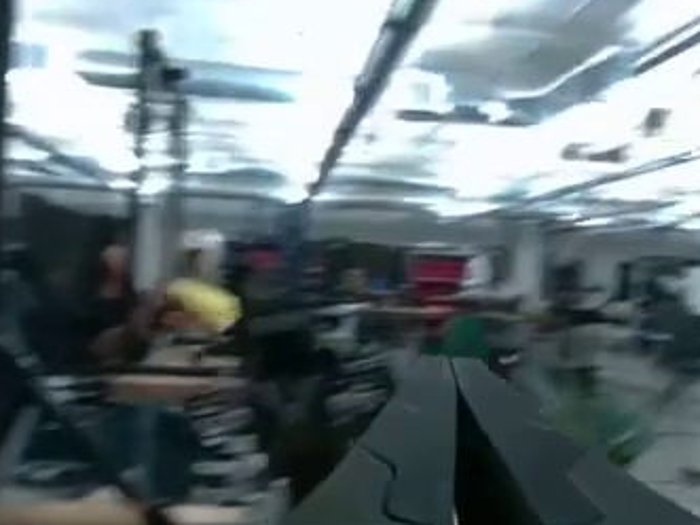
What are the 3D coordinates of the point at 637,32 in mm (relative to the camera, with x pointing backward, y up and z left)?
(-4312, 1451, -1824)

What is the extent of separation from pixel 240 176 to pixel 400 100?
1257 millimetres

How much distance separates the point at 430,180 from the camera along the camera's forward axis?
5.056 metres

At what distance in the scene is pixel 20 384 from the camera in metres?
0.752

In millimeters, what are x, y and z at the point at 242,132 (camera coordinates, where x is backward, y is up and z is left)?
(-4637, 866, 715)

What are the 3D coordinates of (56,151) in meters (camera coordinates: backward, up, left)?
(-4.143, 0.658, 1.745)

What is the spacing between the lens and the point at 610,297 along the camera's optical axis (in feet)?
15.761

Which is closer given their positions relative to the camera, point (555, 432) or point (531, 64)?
point (555, 432)

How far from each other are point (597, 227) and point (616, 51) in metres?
1.211

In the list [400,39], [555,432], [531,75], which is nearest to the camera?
[555,432]

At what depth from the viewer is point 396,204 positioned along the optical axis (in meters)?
4.917

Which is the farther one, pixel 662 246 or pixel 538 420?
pixel 662 246

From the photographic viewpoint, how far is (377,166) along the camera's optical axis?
4.905m

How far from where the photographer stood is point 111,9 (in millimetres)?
4046

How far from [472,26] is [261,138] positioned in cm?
154.6

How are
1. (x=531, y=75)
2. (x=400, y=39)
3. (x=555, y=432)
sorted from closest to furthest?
(x=555, y=432) < (x=400, y=39) < (x=531, y=75)

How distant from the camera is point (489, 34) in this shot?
172.46 inches

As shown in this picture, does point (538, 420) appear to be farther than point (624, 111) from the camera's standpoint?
No

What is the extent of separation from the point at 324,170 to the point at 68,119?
165.0 centimetres

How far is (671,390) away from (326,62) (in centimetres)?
315.9

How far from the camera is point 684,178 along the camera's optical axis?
15.471ft

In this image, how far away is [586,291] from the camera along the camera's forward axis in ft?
15.960

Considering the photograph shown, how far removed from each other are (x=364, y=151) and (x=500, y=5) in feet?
4.495
